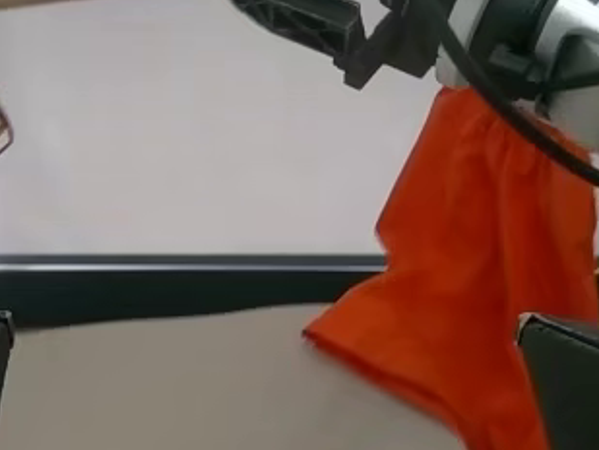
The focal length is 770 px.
the orange shorts at x=470, y=268 observed depth: 0.623 metres
depth reading for point x=563, y=225: 0.570 metres
closest between point x=344, y=441 and point x=346, y=321: point x=344, y=441
